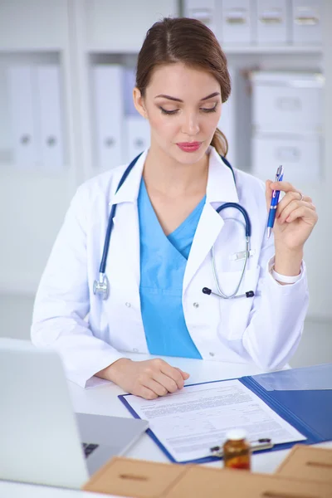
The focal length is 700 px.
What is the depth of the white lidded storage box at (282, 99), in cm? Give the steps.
Endpoints: (252, 102), (322, 102)
True size ≈ 31.1 cm
Size in pixels = 322 - 252 = 70 px
Depth = focal length · true size / size in pixels = 700 · 31.1 / 70 = 311.0 cm
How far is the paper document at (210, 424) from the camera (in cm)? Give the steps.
Endpoints: (119, 397), (305, 439)
True size ≈ 32.3 cm
Size in pixels = √((305 - 119)² + (439 - 397)²) = 191 px
Depth = focal length · true size / size in pixels = 700 · 32.3 / 191 = 118.4 cm
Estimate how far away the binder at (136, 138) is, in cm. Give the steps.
Endpoints: (130, 116), (132, 159)
True size ≈ 20.5 cm
Size in pixels = √((132 - 130)² + (159 - 116)²) = 43 px
Depth = focal length · true size / size in pixels = 700 · 20.5 / 43 = 333.7 cm
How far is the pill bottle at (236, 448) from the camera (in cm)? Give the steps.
Endpoints: (236, 429), (236, 469)
True size ≈ 5.4 cm
Size in pixels = 469 - 429 = 40 px
Depth = focal length · true size / size in pixels = 700 · 5.4 / 40 = 94.5 cm
